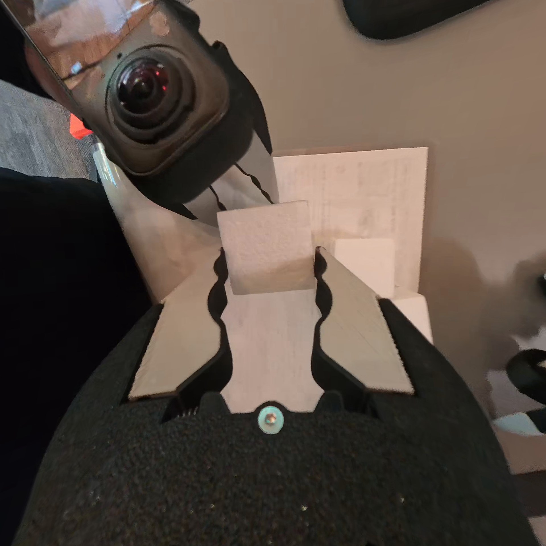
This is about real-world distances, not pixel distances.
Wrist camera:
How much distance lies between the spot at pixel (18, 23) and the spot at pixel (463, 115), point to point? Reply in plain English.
Straight-line distance, the spot at pixel (18, 23) to the spot at pixel (463, 115): 0.297 m.
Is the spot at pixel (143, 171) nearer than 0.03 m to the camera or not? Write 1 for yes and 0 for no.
0
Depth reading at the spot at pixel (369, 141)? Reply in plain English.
Seen from the camera, the spot at pixel (369, 141) lies at a depth of 0.224 m.
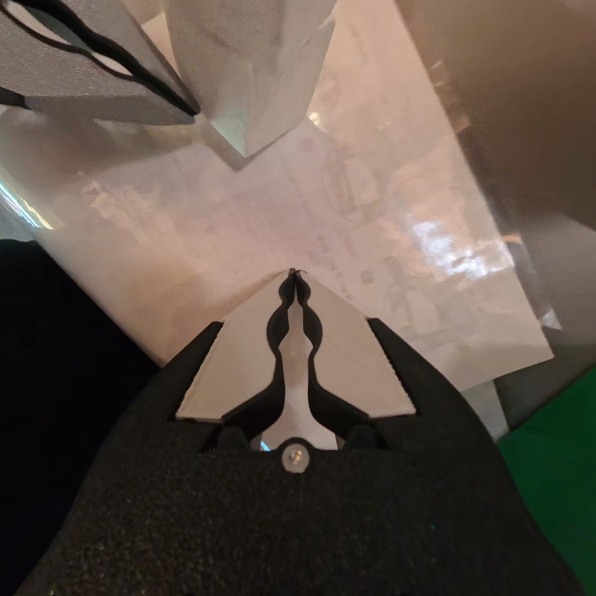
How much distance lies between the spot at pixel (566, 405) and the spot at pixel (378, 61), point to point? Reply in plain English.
Straight-line distance, the spot at pixel (566, 405) to the spot at pixel (378, 61): 0.225 m.
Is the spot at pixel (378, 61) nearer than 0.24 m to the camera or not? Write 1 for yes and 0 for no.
1
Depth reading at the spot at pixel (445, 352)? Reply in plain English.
Seen from the camera, the spot at pixel (445, 352) lies at a depth of 0.162 m.
